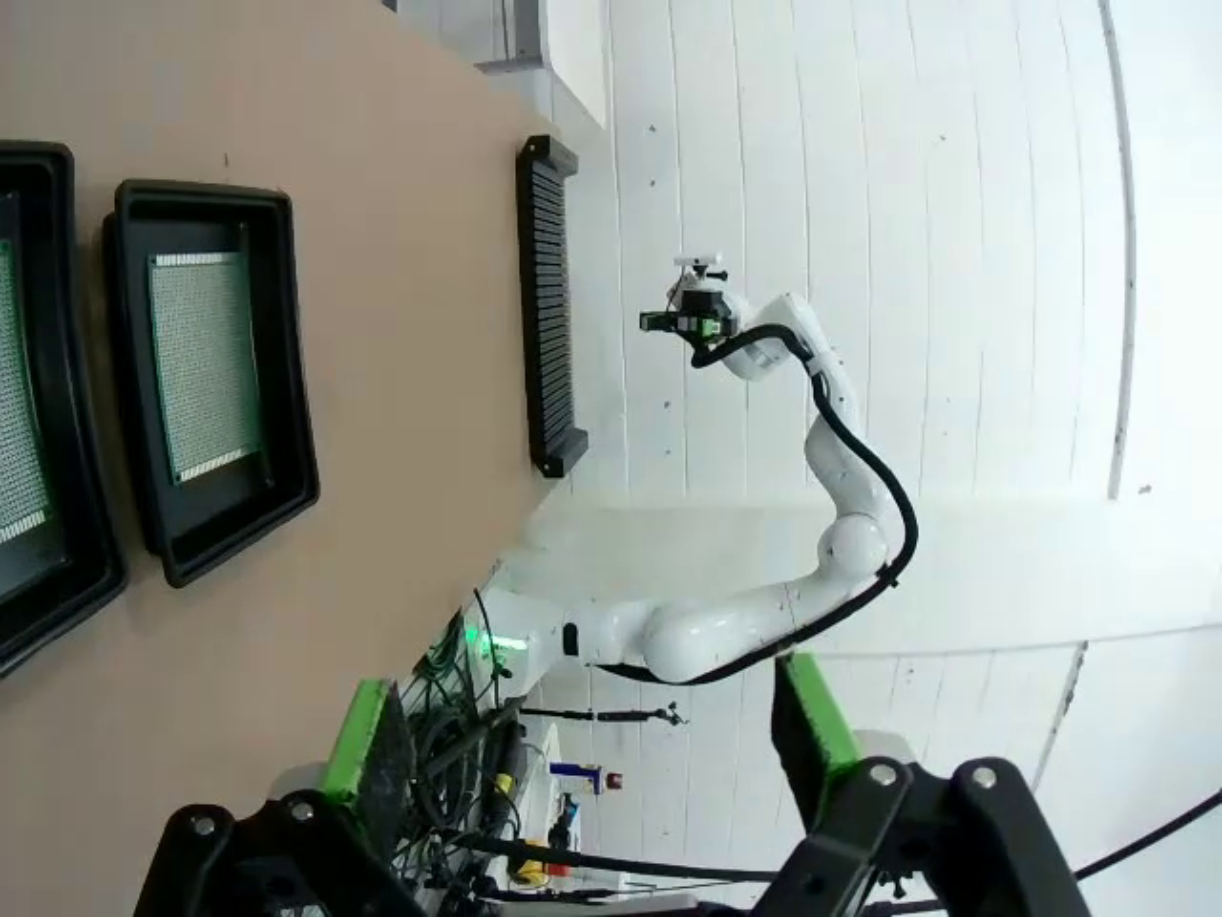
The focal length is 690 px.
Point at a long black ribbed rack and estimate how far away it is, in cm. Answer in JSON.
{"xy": [550, 306], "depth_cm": 99.0}
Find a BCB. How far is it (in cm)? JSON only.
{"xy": [199, 365], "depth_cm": 32.8}
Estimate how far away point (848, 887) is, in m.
0.075
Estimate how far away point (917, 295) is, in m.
1.990
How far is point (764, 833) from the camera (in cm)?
262.2
